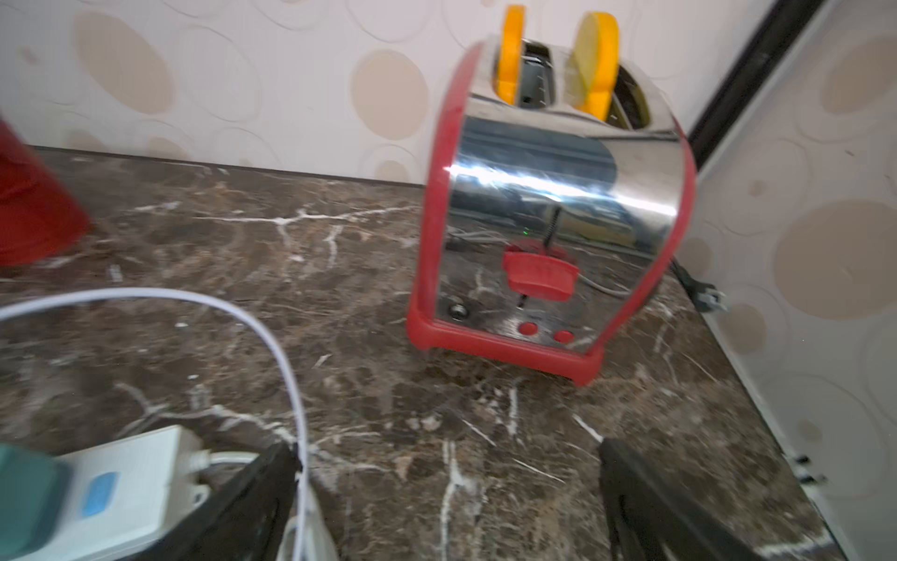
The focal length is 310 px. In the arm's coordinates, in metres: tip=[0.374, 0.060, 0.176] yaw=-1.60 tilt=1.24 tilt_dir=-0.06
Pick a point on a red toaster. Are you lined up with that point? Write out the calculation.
Red toaster: pixel (558, 219)
Where the gripper would land, going straight down: (430, 538)
Offset right in the picture ≈ 0.064 m
Offset up in the picture ≈ 0.124 m
Picture right, in the arm's axes = (cos(yaw), sin(yaw)) = (cos(-1.60), sin(-1.60)) = (-0.029, -1.000)
Picture up, in the arm's axes = (-sin(yaw), cos(yaw)) = (1.000, -0.029)
Move = offset right × picture right + offset up × picture up = 0.064 × (-0.029, -1.000) + 0.124 × (1.000, -0.029) = (0.122, -0.068) m
New position = tip + move = (0.374, 0.060) + (0.122, -0.068) = (0.496, -0.008) m
Length of the move = √(0.122² + (-0.068)²) = 0.140 m
Lined up (within 0.02 m)? 0.140 ≥ 0.02, so no
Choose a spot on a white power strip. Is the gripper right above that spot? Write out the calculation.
White power strip: pixel (126, 490)
Where the gripper would land, going straight down: (430, 538)
Offset right in the picture ≈ -0.188 m
Offset up in the picture ≈ 0.016 m
Picture right, in the arm's axes = (cos(yaw), sin(yaw)) = (cos(-1.60), sin(-1.60)) = (-0.029, -1.000)
Picture up, in the arm's axes = (-sin(yaw), cos(yaw)) = (1.000, -0.029)
Move = offset right × picture right + offset up × picture up = -0.188 × (-0.029, -1.000) + 0.016 × (1.000, -0.029) = (0.021, 0.188) m
New position = tip + move = (0.374, 0.060) + (0.021, 0.188) = (0.395, 0.248) m
Length of the move = √(0.021² + 0.188²) = 0.189 m
Lined up (within 0.02 m)? 0.189 ≥ 0.02, so no
